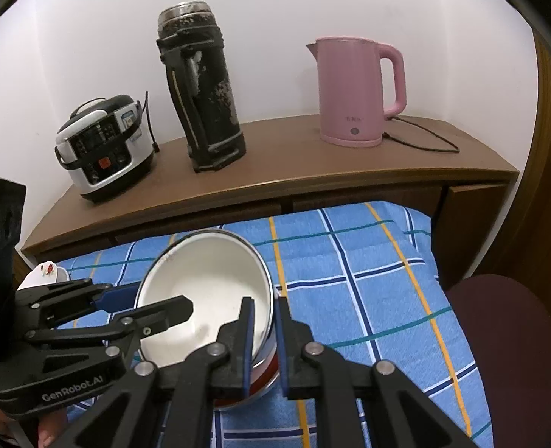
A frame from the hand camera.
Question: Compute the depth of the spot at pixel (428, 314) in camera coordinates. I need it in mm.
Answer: Depth: 202 mm.

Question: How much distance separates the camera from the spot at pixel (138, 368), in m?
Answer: It's about 0.056 m away.

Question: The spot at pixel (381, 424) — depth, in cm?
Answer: Approximately 4.3 cm.

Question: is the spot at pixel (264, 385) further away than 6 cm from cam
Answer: yes

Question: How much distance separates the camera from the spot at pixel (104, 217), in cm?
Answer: The camera is 35.0 cm from the spot at pixel (104, 217).

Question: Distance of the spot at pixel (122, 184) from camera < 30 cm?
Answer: no

